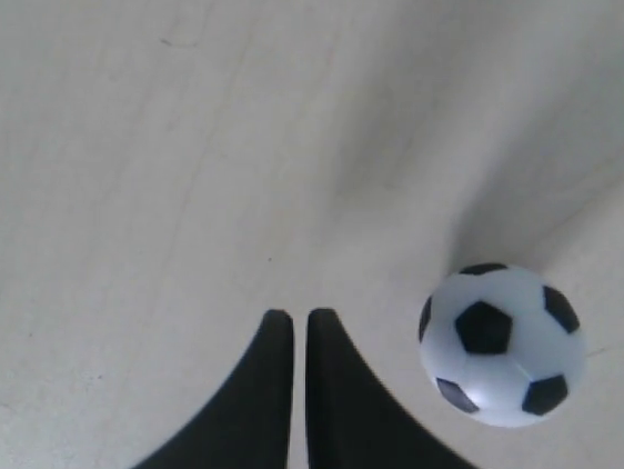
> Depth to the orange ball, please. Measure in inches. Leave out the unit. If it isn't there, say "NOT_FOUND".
NOT_FOUND
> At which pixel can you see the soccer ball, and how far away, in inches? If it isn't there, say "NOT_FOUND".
(500, 342), 4.4 in
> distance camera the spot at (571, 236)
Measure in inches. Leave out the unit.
5.5
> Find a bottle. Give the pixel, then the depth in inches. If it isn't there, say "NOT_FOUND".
NOT_FOUND
